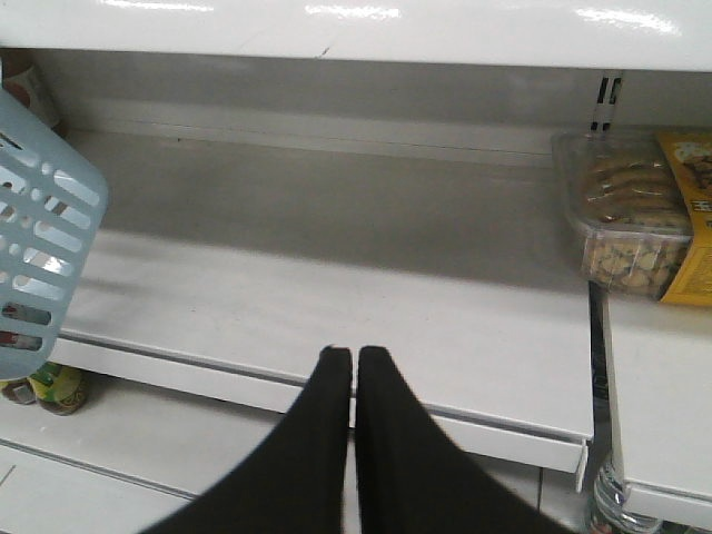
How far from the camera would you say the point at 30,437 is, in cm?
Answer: 80.4 cm.
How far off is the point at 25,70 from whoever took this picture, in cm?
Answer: The depth is 71.7 cm.
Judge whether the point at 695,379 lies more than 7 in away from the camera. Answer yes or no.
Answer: yes
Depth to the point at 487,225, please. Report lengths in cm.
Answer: The camera is 57.6 cm from the point at 487,225.
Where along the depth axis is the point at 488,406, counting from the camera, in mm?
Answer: Roughly 416 mm from the viewpoint.
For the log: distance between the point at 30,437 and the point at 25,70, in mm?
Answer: About 513 mm, straight-line.
